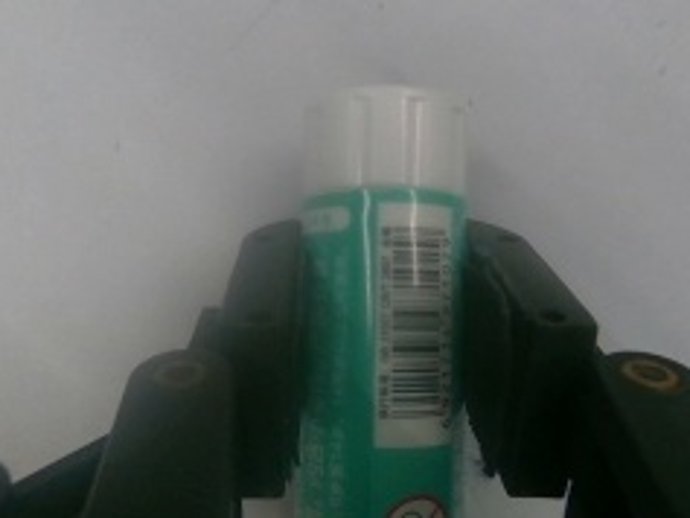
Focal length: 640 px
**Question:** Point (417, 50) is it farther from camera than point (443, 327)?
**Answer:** Yes

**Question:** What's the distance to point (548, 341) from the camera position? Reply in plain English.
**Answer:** The z-distance from the camera to point (548, 341) is 71mm.

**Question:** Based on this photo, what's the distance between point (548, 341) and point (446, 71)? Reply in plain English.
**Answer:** The 3D distance between point (548, 341) and point (446, 71) comes to 70mm.

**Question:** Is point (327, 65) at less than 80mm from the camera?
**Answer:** No

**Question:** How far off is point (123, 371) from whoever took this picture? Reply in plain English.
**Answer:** From the viewpoint of this photo, point (123, 371) is 110mm away.

